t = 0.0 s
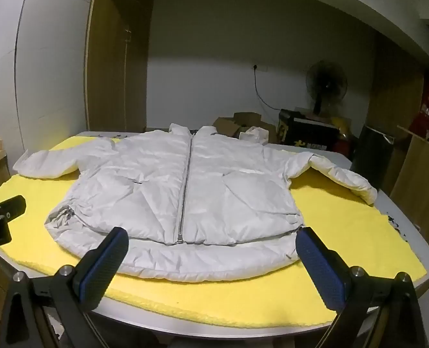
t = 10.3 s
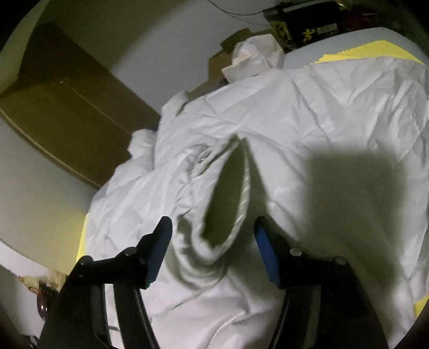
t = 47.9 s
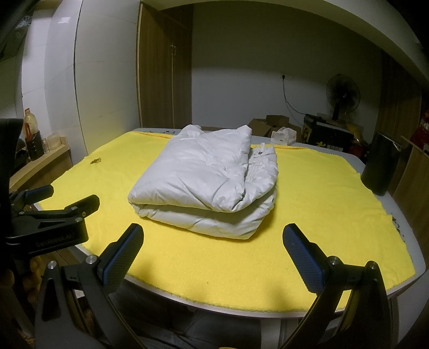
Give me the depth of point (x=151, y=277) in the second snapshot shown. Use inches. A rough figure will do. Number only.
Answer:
3
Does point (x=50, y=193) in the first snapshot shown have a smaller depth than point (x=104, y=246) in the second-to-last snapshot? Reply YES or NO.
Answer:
NO.
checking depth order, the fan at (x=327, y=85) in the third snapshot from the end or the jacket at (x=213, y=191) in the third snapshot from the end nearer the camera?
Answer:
jacket
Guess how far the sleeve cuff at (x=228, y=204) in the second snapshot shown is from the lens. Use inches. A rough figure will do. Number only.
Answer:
5
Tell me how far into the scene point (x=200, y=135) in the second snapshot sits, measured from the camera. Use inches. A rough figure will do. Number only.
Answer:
9
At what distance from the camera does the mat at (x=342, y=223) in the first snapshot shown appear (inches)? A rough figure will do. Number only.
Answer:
16
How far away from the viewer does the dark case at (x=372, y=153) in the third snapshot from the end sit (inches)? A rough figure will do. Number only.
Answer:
20
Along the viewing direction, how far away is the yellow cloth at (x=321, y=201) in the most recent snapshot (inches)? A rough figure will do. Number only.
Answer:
18
